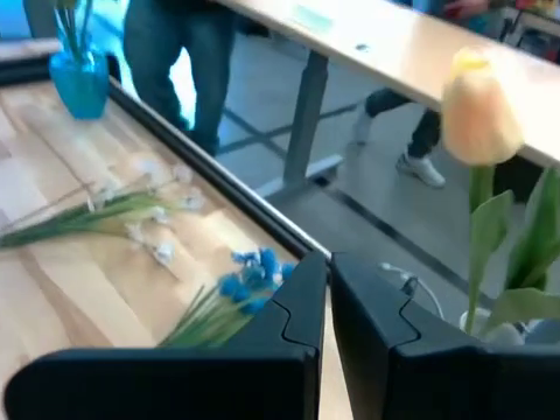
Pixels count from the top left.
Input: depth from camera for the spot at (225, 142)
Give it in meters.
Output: 2.157
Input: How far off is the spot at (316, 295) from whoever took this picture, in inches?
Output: 3.0
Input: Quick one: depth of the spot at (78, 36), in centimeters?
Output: 56.3
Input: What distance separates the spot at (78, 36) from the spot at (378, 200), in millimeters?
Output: 1619
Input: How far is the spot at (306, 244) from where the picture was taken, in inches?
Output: 18.6
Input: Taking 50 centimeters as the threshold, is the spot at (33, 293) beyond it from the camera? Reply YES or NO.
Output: NO
